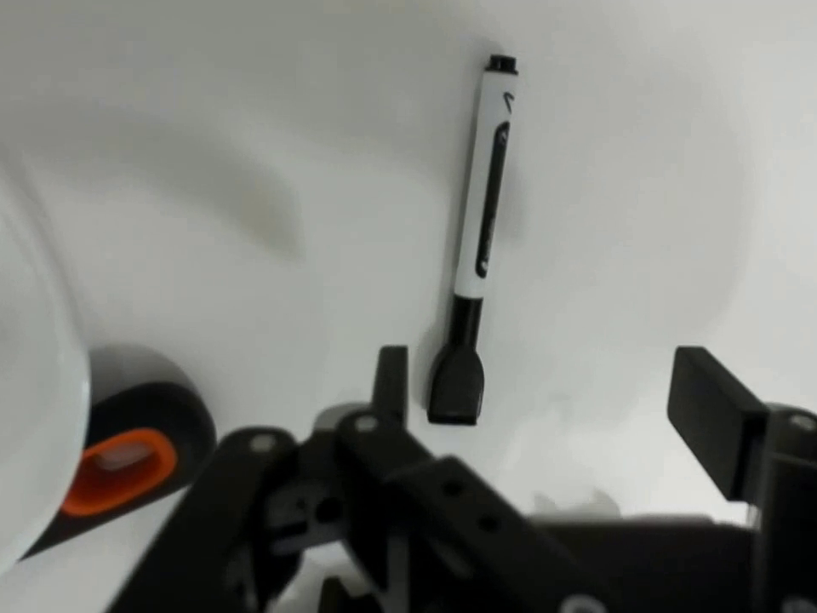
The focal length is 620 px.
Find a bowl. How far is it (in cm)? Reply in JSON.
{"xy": [14, 409], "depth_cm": 19.5}
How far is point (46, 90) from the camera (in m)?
0.182
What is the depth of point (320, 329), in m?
0.216
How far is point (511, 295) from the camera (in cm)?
22.2
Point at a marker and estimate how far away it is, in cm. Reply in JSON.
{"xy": [482, 191], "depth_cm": 20.8}
